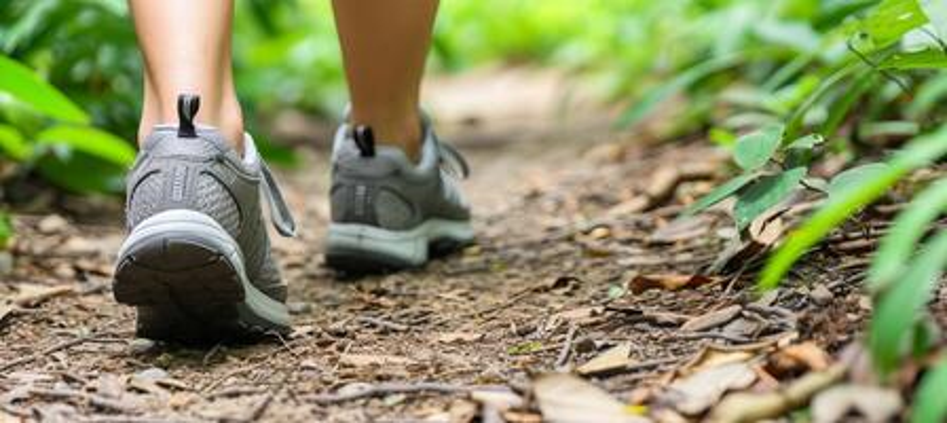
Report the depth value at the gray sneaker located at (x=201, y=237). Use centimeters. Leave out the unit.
103.0
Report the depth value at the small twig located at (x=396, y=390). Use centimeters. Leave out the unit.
99.0
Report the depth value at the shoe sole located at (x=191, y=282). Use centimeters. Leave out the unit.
104.9
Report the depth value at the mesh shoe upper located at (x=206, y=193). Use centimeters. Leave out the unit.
106.0
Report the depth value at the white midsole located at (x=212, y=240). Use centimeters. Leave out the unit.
103.4
